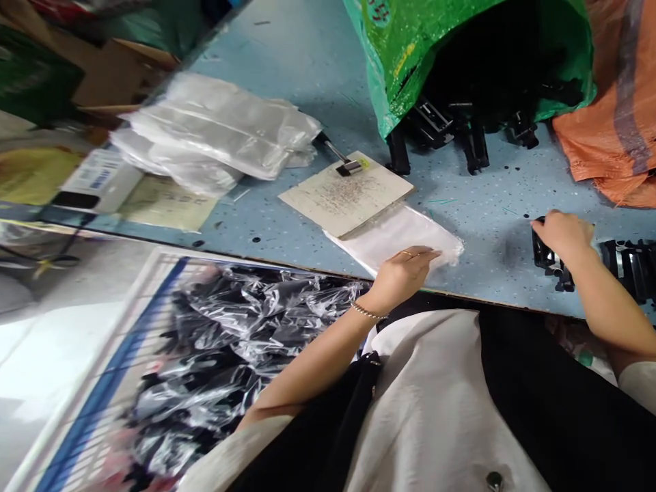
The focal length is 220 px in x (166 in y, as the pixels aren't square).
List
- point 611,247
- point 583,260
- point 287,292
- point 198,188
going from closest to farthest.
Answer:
point 583,260 → point 611,247 → point 198,188 → point 287,292

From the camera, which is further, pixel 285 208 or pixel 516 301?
pixel 285 208

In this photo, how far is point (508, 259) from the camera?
320mm

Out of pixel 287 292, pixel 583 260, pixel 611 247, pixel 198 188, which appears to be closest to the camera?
pixel 583 260

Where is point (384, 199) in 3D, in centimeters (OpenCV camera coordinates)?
(9.2, -11.6, 41.9)

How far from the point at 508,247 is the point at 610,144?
34.6 cm

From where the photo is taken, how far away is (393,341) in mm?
435

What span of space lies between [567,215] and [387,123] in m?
0.40

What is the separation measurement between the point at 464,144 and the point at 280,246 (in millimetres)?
449

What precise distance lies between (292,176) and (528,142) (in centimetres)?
50.8

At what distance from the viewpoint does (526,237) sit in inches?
12.26

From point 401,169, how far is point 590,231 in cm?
36.9

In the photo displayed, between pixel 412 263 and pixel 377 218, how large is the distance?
171 millimetres

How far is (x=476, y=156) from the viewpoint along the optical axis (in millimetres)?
358

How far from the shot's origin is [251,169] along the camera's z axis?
0.50 metres

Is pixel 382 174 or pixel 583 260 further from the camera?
pixel 382 174

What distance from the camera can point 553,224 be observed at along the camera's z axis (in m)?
0.23

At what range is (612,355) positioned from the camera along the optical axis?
15.1 centimetres

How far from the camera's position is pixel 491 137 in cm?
38.8

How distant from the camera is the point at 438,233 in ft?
1.23

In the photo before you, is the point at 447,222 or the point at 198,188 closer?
the point at 447,222

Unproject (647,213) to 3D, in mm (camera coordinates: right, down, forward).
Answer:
(634, -99, 202)

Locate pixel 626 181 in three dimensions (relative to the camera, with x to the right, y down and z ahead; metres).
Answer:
(0.553, -0.183, 0.213)
